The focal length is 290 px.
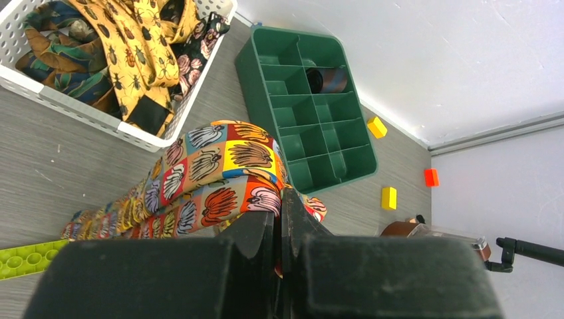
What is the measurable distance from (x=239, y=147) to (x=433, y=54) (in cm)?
62.4

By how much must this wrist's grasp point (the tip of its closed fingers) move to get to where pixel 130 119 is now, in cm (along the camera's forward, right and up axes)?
(22.0, -19.2, 7.0)

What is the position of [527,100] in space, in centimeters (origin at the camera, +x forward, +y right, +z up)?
(67.2, 57.9, 14.2)

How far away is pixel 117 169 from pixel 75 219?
0.08 m

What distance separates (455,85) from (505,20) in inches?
6.99

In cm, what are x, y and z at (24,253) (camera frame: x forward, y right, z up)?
(32.1, -29.0, -10.5)

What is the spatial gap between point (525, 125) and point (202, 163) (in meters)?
0.90

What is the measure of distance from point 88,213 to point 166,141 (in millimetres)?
126

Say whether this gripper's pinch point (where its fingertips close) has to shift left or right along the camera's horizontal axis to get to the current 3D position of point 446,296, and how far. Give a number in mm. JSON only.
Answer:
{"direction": "right", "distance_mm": 21}

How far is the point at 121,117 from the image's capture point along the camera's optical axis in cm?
36.4

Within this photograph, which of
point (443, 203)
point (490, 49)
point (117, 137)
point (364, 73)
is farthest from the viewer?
point (443, 203)

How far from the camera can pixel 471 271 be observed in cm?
3.2

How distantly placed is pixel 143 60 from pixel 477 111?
2.563 feet

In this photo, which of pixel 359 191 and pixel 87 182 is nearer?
pixel 87 182

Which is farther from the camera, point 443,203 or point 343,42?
point 443,203

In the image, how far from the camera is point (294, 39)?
563 mm

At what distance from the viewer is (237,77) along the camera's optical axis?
0.55 meters

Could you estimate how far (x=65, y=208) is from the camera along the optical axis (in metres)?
0.35

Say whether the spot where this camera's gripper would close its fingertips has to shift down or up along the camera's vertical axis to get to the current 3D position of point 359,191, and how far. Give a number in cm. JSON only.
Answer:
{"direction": "down", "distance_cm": 5.6}

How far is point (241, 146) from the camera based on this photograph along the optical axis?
0.434 feet

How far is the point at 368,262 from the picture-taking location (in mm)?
33

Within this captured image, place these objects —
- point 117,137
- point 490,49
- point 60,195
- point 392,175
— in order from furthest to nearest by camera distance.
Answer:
point 392,175 > point 490,49 > point 117,137 > point 60,195

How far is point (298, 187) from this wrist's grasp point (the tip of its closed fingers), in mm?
423

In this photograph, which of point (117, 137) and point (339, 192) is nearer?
point (117, 137)

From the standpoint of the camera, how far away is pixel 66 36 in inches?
13.51

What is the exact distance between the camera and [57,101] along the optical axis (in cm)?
30.6

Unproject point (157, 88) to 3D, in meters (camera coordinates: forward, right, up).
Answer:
(0.405, -0.175, 0.101)
